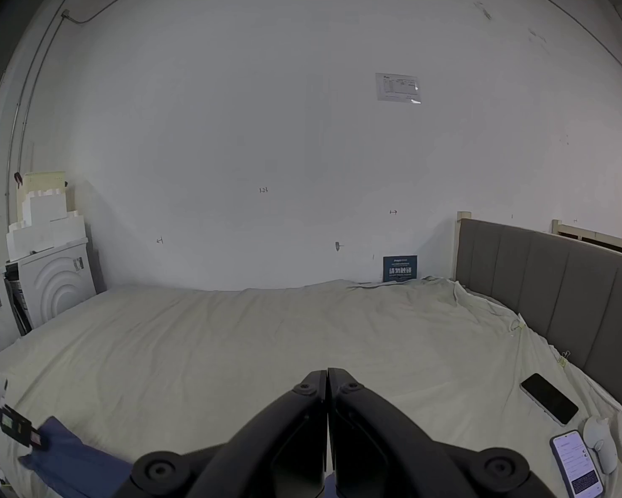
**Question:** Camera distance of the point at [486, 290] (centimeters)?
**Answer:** 72.0

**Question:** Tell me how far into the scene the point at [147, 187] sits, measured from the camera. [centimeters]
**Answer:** 113.6

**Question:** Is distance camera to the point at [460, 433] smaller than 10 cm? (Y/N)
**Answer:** N

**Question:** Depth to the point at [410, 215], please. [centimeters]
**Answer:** 107.7

